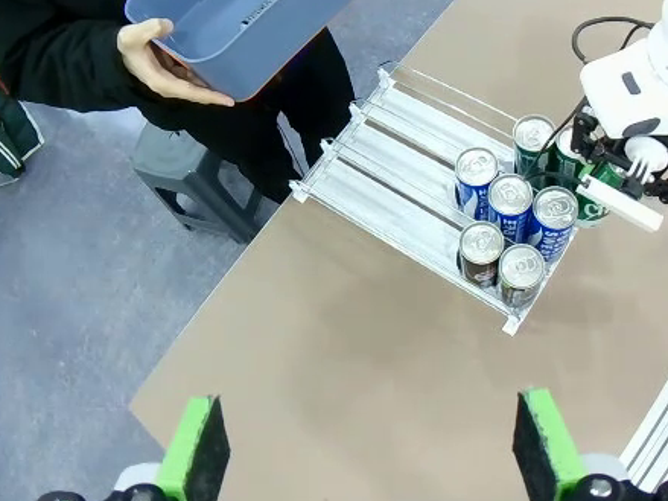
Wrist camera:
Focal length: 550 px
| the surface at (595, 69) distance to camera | 38.6 cm |
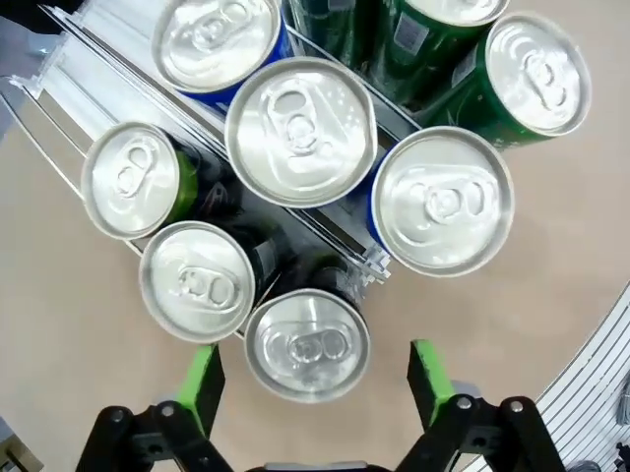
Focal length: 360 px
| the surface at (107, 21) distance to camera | 24.3 cm |
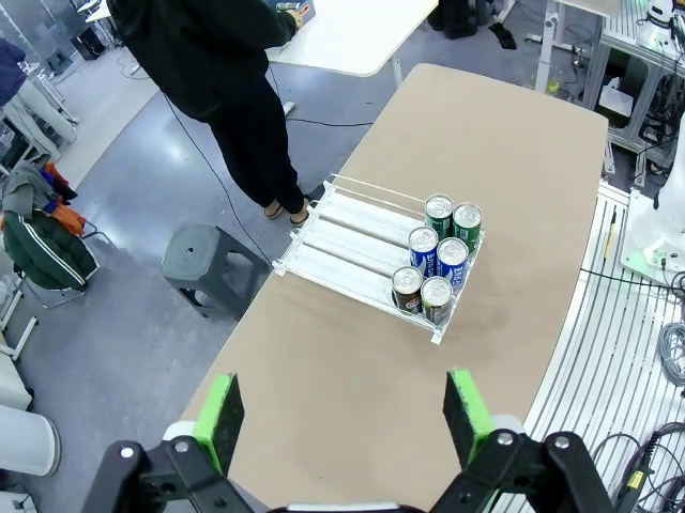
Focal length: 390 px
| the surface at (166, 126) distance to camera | 269.4 cm |
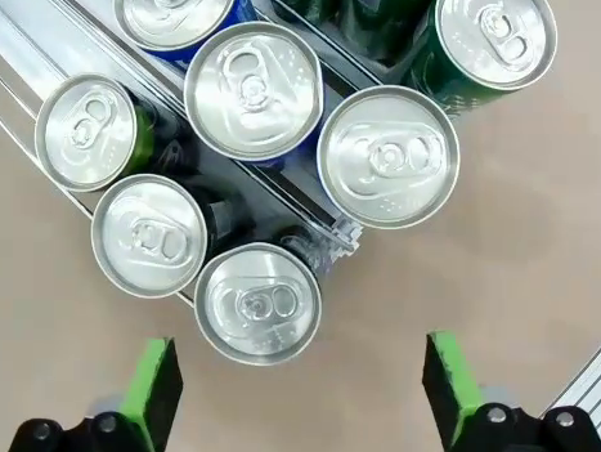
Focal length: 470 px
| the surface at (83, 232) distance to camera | 31.7 cm |
